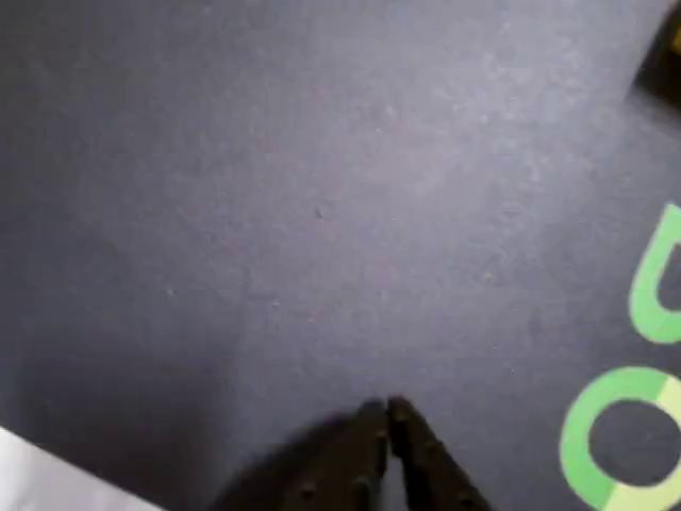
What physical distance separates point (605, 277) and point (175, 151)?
0.112 meters

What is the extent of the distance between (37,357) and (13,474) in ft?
0.103

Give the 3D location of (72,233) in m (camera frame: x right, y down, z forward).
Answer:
(-0.063, -0.006, 0.088)

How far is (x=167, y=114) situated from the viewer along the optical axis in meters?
0.088

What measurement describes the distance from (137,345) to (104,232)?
0.093ft

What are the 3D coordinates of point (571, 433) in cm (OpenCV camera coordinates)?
(6.1, 4.5, 9.6)

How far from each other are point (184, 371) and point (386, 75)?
88 mm

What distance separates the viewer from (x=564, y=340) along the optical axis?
0.312ft

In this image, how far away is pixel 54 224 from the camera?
0.288 feet

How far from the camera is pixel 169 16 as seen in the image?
0.088 meters

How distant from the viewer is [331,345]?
9.2cm

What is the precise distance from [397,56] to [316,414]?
0.298 ft

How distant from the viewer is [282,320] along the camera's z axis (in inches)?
3.60

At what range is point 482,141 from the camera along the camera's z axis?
0.093 meters

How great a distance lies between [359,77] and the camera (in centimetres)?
9.0

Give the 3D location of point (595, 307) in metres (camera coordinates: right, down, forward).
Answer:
(0.066, 0.012, 0.095)

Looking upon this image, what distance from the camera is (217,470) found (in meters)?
0.092

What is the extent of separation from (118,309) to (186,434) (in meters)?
0.035
